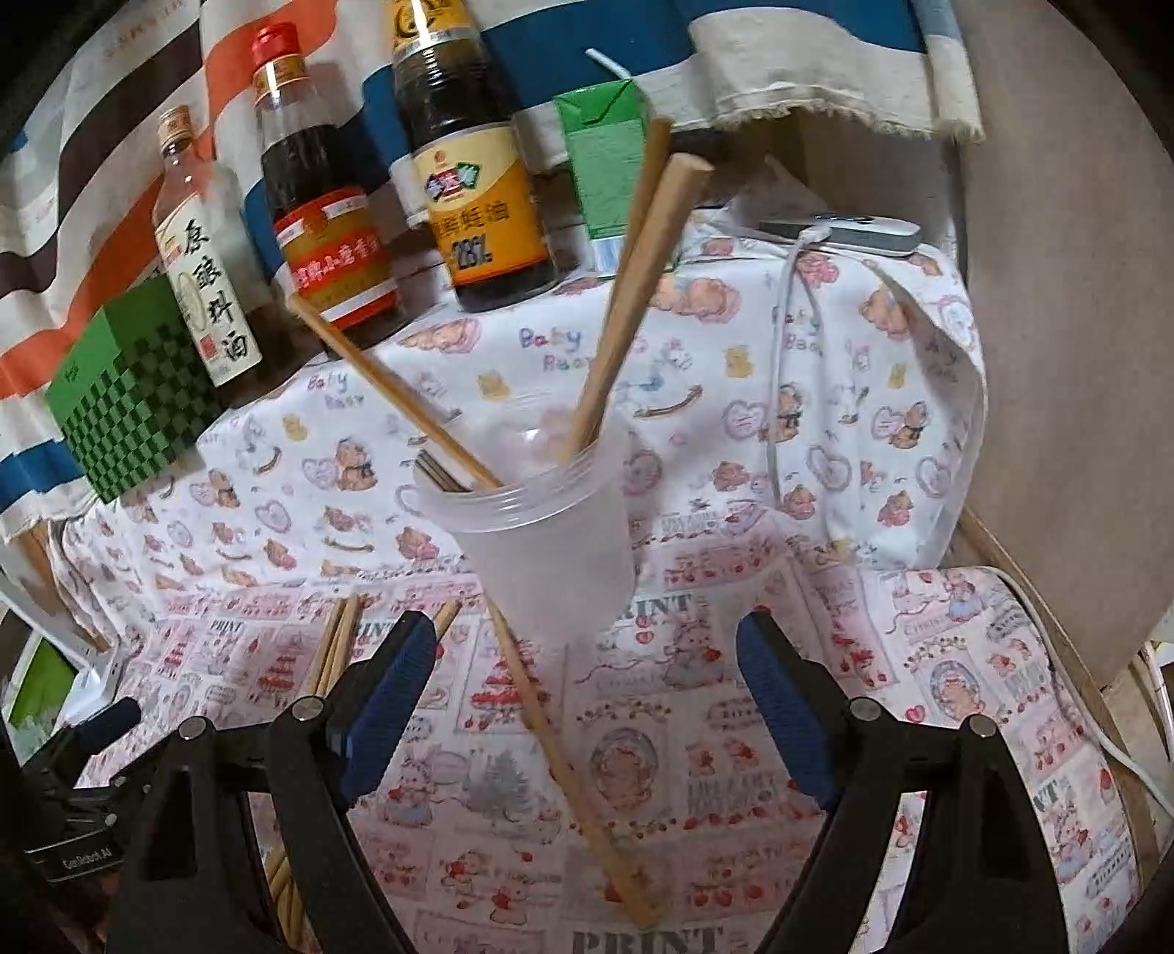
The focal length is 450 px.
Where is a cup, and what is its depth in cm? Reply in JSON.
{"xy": [548, 548], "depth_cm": 17.8}
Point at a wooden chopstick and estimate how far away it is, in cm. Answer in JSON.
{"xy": [687, 173], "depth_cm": 6.9}
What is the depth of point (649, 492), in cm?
27.5
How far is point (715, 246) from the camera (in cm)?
22.5
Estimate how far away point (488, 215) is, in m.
0.19
